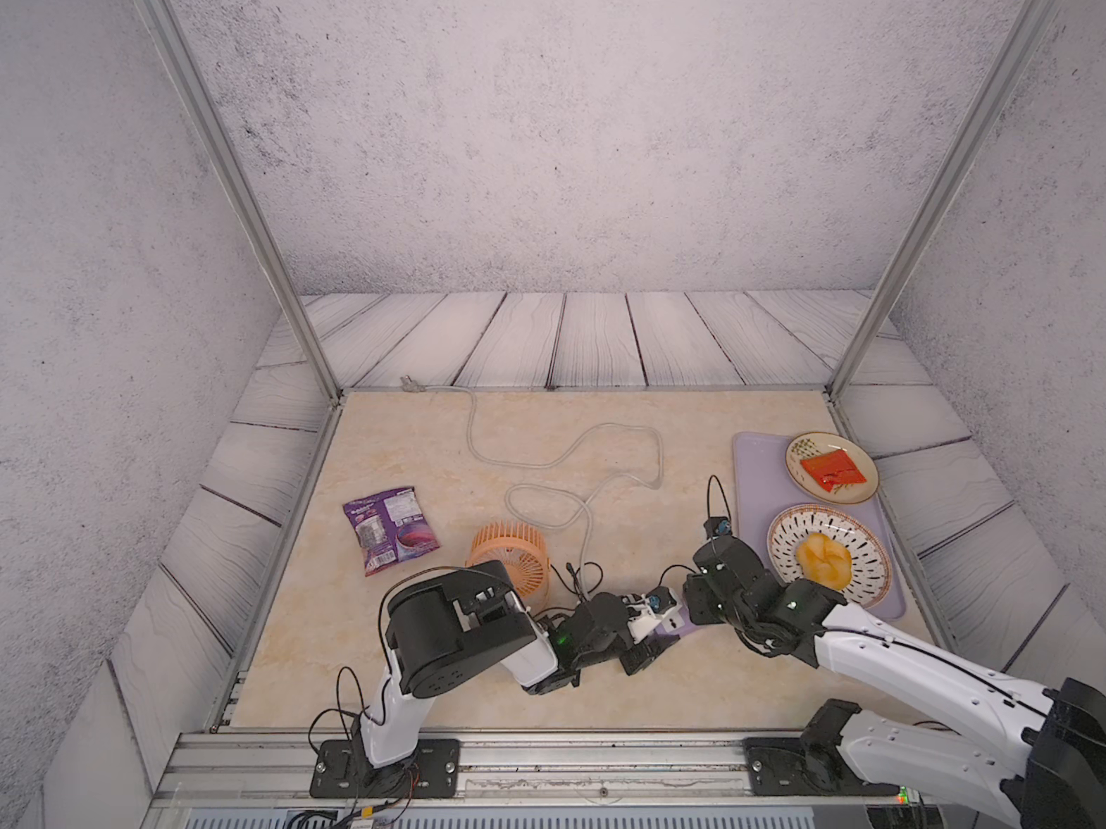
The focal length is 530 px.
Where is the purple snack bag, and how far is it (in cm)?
(392, 527), 97.1 cm
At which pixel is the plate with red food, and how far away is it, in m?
(831, 468), 1.059 m
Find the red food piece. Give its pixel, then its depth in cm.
(833, 469), 105.9 cm
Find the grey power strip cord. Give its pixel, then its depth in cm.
(532, 500), 104.5 cm
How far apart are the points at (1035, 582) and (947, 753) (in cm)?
39.8
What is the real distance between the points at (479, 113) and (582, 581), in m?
0.784
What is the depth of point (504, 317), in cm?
112.4
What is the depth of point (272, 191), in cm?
92.2
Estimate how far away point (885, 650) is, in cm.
51.4
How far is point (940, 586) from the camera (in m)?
0.947
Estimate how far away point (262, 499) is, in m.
0.991
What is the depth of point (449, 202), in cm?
93.9
